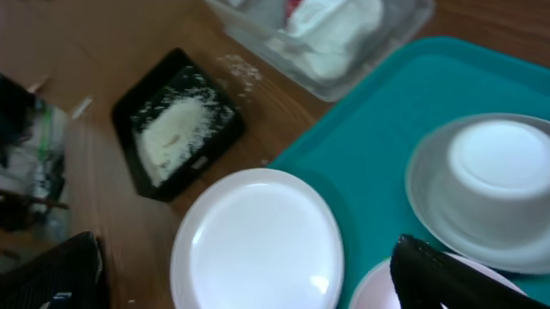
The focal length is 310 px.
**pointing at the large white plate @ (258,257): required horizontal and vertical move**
14 millimeters right, then 179 millimeters down

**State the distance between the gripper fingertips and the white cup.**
181 millimeters

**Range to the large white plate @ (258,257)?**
324 millimeters

